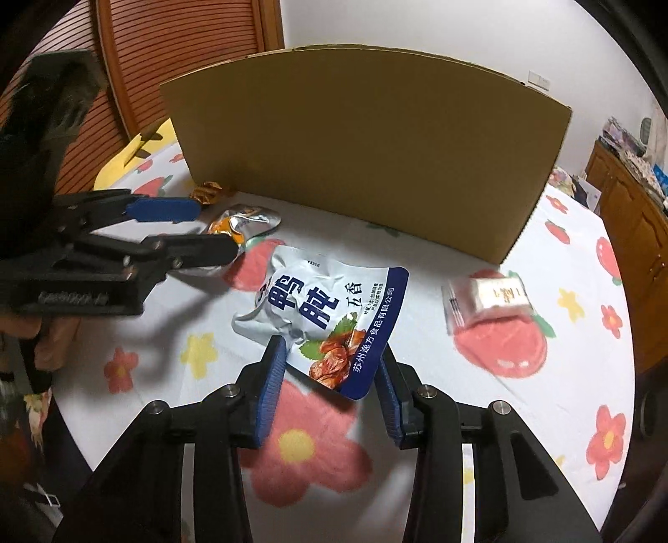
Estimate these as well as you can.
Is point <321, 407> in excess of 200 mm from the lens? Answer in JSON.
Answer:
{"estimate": false}
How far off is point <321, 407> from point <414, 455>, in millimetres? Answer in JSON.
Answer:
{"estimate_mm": 51}
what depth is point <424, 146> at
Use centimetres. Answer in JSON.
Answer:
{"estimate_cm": 11.6}
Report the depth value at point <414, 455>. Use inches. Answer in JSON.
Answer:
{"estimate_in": 3.6}
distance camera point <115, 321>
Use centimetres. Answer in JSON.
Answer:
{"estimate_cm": 13.8}
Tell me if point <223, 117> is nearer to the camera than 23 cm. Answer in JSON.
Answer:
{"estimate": true}
